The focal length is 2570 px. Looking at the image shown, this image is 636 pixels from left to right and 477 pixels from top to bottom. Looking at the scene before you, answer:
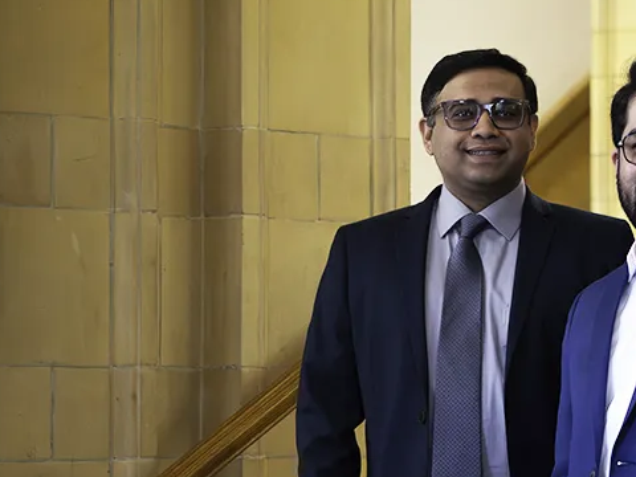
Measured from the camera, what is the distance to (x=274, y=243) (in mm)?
6527

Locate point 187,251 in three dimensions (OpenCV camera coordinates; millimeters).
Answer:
(-326, 32, 6456)

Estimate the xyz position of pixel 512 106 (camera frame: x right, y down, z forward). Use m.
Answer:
(0.32, -0.22, 4.26)

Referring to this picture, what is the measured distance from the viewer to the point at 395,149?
6800 millimetres

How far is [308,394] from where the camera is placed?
4.48 meters

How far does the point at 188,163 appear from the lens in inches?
255

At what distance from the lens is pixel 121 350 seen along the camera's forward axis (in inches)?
246

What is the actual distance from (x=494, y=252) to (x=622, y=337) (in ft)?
2.34

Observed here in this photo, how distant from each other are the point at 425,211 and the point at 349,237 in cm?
15

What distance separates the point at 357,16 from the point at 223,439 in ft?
4.06

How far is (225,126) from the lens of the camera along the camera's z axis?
21.3ft

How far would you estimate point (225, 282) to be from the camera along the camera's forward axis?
6.46 m

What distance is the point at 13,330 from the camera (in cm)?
605

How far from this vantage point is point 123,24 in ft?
20.6

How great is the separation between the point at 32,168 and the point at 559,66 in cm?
1035

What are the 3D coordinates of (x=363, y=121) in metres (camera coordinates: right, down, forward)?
(0.12, -0.31, 6.73)
